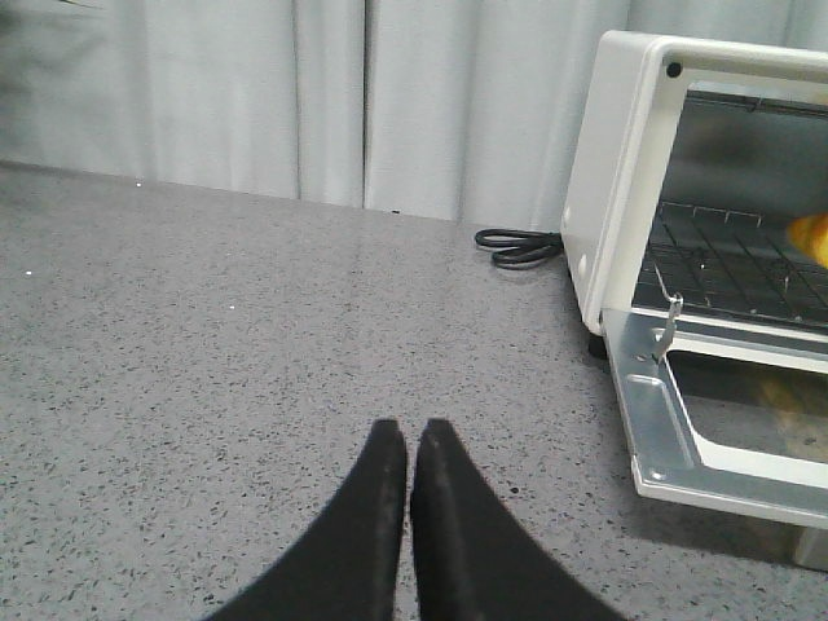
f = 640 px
How far apart are the jaw tips and the bread?
41.1 cm
